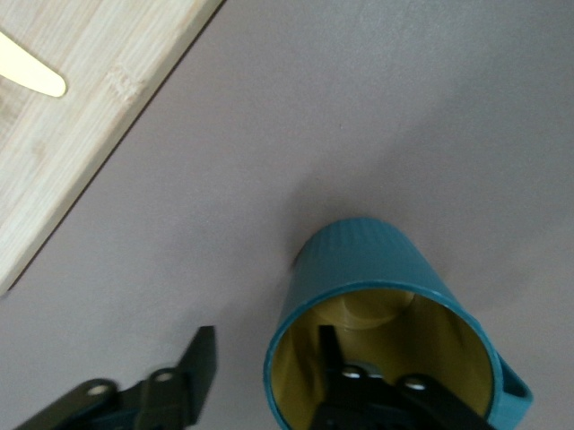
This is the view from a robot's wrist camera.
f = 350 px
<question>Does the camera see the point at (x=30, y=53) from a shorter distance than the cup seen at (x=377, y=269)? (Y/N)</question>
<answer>N</answer>
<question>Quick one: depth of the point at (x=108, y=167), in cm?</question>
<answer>21.4cm, roughly.</answer>
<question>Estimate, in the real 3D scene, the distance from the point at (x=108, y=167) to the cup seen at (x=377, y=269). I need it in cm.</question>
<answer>They're about 17.7cm apart.</answer>
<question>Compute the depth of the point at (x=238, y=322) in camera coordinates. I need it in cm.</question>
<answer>It's roughly 23.0cm from the lens.</answer>
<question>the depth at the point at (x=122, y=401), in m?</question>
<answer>0.108m from the camera.</answer>
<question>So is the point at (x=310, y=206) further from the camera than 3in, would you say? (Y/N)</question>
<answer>Y</answer>
